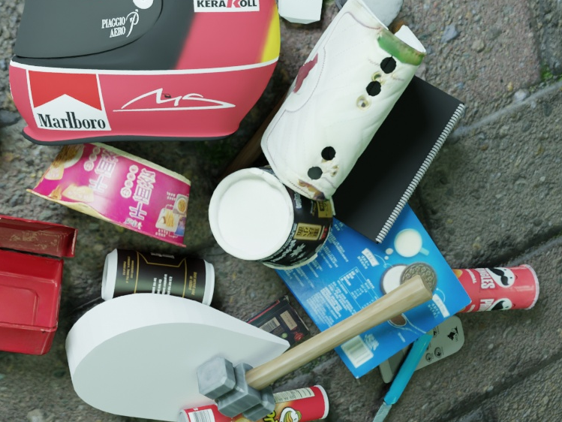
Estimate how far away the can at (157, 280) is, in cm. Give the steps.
Edges: (103, 273), (214, 279)
Real size ≈ 14.2 cm
Size in the image = √((214 - 103)² + (279 - 273)²) = 111 px
Focal length ≈ 690 px
Distance = focal length × real size / size in the image = 690 × 14.2 / 111 = 88.3 cm
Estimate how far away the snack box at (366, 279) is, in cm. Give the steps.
Edges: (313, 321), (433, 240)
Real size ≈ 19.9 cm
Size in the image = √((433 - 313)² + (321 - 240)²) = 145 px
Distance = focal length × real size / size in the image = 690 × 19.9 / 145 = 94.7 cm
